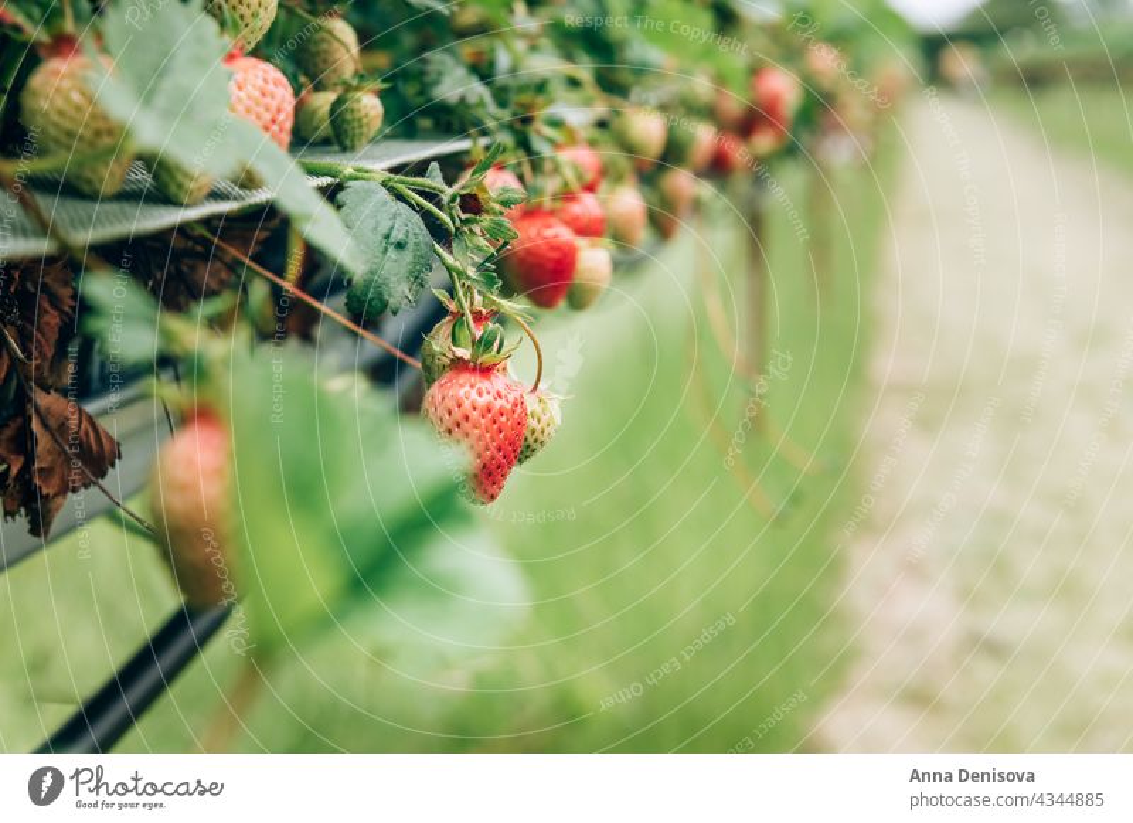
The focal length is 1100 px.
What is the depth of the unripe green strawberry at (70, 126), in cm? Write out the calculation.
Endpoints: (40, 62), (109, 197)
Physical size ≈ 4.0 cm
Size in pixels = √((109 − 40)² + (197 − 62)²) = 152 px
Depth = focal length × physical size ÷ size in pixels = 1100 × 4.0 ÷ 152 = 28.9 cm
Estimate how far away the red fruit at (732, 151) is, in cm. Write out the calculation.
Endpoints: (728, 132), (728, 175)
Physical size ≈ 4.1 cm
Size in pixels = 175 − 132 = 43 px
Depth = focal length × physical size ÷ size in pixels = 1100 × 4.1 ÷ 43 = 104.9 cm
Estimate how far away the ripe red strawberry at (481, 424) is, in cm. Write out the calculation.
Endpoints: (479, 365), (479, 502)
Physical size ≈ 5.0 cm
Size in pixels = 502 − 365 = 137 px
Depth = focal length × physical size ÷ size in pixels = 1100 × 5.0 ÷ 137 = 40.1 cm
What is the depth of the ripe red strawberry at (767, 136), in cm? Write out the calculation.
Endpoints: (745, 139), (787, 138)
Physical size ≈ 4.1 cm
Size in pixels = √((787 − 745)² + (139 − 138)²) = 42 px
Depth = focal length × physical size ÷ size in pixels = 1100 × 4.1 ÷ 42 = 107.4 cm
